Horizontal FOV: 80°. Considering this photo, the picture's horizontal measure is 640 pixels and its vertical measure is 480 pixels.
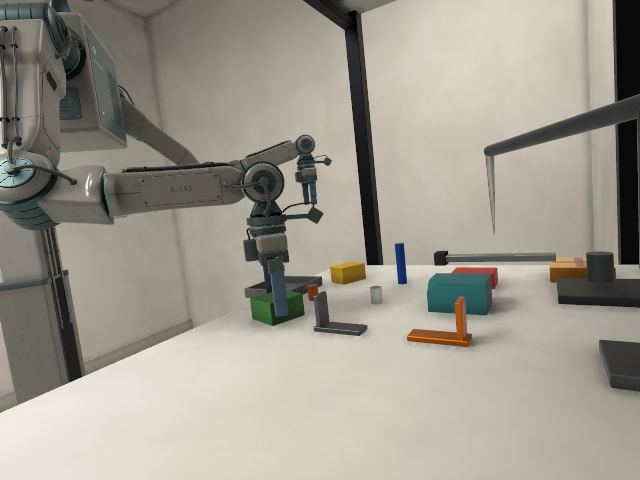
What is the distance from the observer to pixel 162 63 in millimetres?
3165

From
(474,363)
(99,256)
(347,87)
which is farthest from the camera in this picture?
(99,256)

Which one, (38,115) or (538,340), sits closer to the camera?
(538,340)

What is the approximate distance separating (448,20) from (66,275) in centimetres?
212.2

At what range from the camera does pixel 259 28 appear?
263.6 centimetres

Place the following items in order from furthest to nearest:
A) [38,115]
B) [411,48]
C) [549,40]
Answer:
[411,48] → [549,40] → [38,115]

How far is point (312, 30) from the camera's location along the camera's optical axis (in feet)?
7.995

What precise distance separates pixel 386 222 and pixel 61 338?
179.2 centimetres

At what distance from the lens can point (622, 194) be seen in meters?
0.792

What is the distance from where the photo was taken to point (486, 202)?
206.7 centimetres

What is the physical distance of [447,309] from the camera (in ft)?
2.016

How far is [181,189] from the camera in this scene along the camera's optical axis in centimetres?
60.9

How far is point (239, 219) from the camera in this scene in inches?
117.62

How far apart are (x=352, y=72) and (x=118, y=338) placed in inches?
106.95

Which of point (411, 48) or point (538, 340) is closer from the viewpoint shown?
point (538, 340)

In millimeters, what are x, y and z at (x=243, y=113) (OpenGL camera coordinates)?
(-566, 936, -2814)

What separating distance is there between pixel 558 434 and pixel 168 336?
3.350 metres

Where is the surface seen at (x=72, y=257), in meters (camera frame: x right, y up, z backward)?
(-1.703, -0.120, -2.617)

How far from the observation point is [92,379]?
0.504 meters

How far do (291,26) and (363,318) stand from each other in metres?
2.440

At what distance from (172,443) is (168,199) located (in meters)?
0.377

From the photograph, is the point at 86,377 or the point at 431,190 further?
the point at 431,190

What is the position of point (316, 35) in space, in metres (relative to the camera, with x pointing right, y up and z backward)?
(-0.022, 1.306, -2.428)
